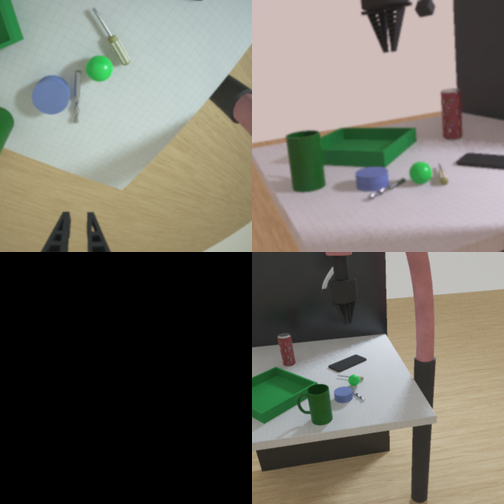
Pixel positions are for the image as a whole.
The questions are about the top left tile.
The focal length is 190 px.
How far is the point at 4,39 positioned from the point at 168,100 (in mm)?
313

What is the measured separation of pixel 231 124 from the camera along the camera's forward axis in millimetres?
1545

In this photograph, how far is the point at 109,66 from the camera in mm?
278

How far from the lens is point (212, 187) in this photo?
205.0 cm

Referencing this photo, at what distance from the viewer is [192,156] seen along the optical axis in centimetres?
167.3

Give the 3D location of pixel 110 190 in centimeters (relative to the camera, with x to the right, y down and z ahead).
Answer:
(-13.5, 61.6, 175.2)

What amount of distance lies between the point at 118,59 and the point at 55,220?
2.197 meters

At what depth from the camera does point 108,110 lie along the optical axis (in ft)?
1.178

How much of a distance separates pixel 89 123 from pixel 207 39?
0.278m

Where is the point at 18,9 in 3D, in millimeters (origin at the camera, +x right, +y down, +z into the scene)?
(-155, -190, 227)

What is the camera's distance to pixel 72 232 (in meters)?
2.153

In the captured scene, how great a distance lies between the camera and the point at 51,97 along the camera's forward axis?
0.964ft

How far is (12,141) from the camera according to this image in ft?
1.159
